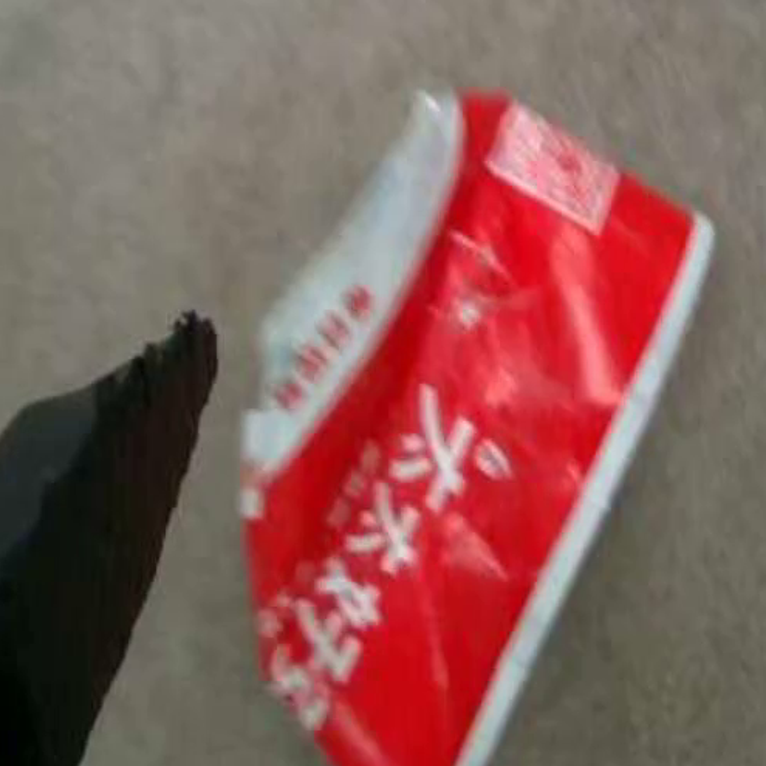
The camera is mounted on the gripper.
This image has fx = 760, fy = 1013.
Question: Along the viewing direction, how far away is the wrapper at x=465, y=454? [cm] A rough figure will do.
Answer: 21

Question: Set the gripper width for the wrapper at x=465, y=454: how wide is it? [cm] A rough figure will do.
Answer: 9

